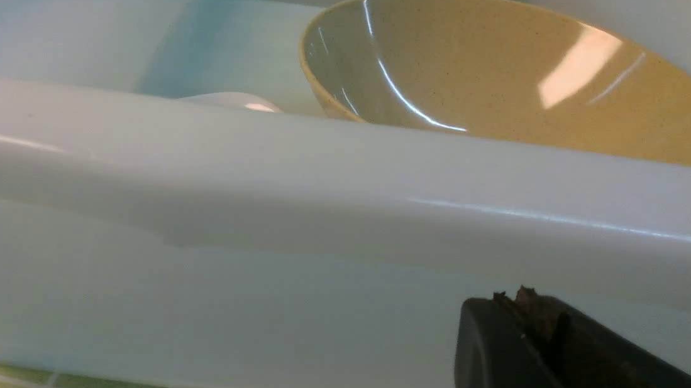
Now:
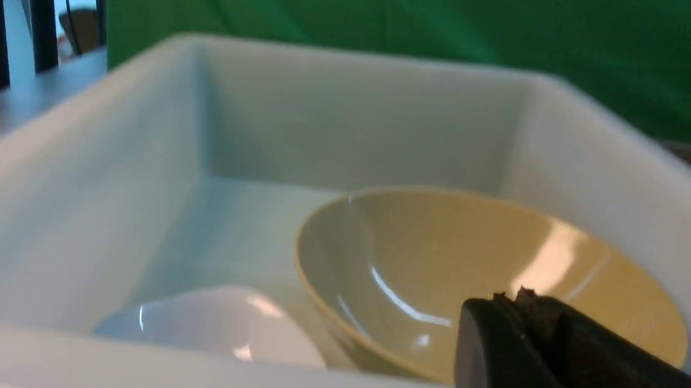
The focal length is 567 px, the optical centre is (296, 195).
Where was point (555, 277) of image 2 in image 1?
[582, 80]
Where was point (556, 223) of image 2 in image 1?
[586, 28]
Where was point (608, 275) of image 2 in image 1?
[641, 76]
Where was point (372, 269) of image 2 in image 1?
[383, 71]
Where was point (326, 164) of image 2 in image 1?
out of view
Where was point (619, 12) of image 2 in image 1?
out of view
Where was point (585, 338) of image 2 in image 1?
on the gripper
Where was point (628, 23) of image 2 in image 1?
out of view
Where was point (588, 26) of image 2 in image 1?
out of view
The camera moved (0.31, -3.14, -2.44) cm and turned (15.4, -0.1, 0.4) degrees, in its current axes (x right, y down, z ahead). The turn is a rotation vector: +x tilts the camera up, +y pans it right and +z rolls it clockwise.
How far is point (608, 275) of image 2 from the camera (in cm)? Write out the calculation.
In image 1: (641, 76)
Lens distortion: small
Without the rotation = (641, 76) rotated by (-15.4, 0.1, -0.4) degrees = (635, 228)
Shift in y = 228 - 275 = -47 px
Pixels from centre = 228 - 195 = 33 px
Depth = (focal length · move down - pixels from centre · move ahead) / shift = (567 · (-3.14) - 33 · (-2.44)) / (-47) = (-1780.38 - (-80.52)) / (-47) = -1699.86 / (-47) = 36.2 cm
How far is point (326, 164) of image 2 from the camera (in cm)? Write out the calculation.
In image 1: out of view, so can't triangulate
Depth ≈ 62.7 cm
